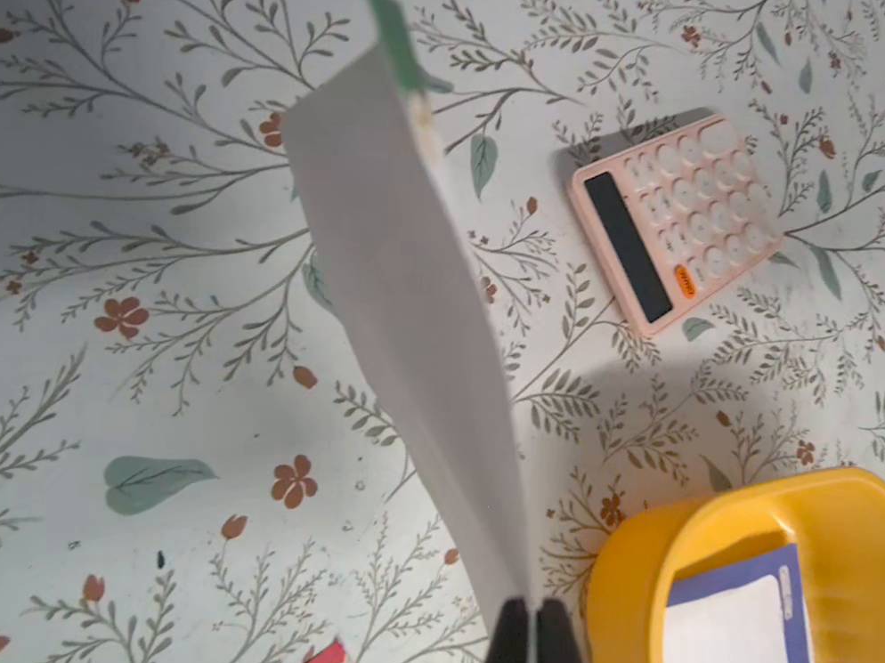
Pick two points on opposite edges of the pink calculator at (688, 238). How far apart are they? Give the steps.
True size ≈ 8.4 cm
Edges: (643, 144), (714, 293)
Apparent size = sqrt((714 - 643)^2 + (293 - 144)^2) = 165 px
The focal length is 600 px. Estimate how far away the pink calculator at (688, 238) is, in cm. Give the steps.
Depth = focal length * true size / apparent size = 600 * 8.4 / 165 = 30.5 cm
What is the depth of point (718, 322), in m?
0.338
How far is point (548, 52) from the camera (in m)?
0.322
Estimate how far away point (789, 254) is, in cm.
37.8
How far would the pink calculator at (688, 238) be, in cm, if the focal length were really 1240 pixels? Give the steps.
Depth = focal length * true size / apparent size = 1240 * 8.4 / 165 = 63.1 cm
